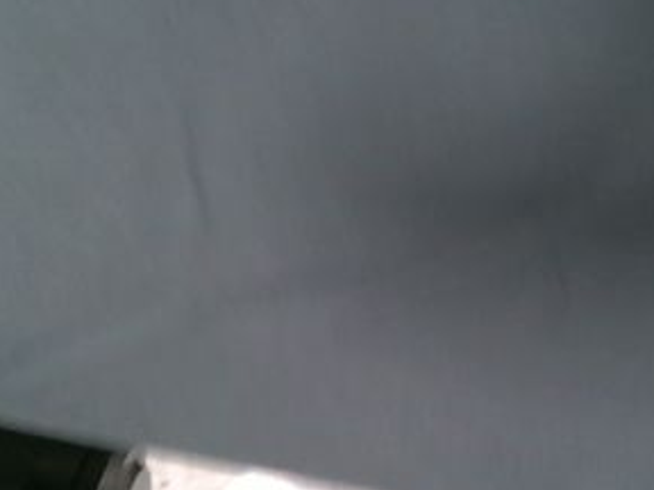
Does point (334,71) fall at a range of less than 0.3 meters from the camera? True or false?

true

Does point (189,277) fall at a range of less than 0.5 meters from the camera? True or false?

true

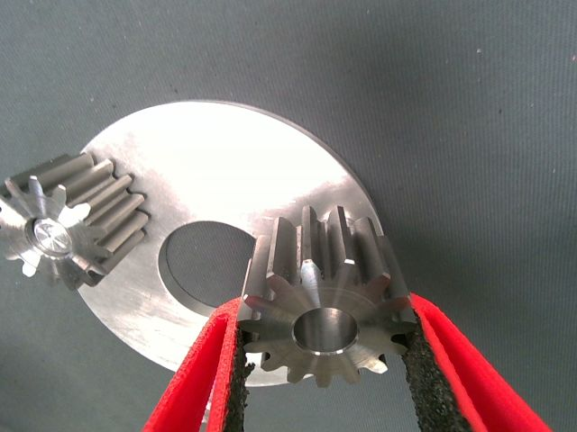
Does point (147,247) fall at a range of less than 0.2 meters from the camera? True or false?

true

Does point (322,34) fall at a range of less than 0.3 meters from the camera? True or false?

true

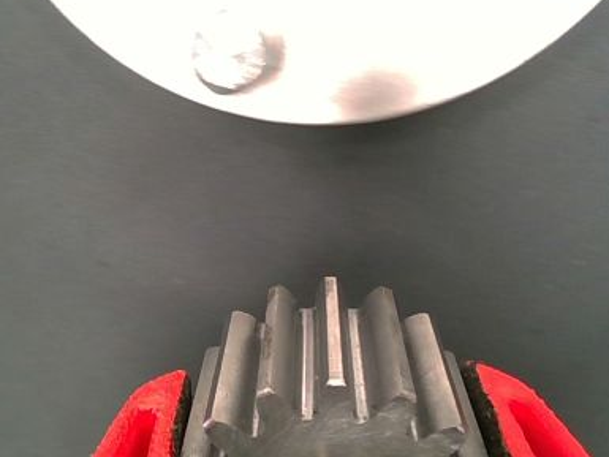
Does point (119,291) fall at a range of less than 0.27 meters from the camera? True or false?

true

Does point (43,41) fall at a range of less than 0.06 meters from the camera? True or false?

false

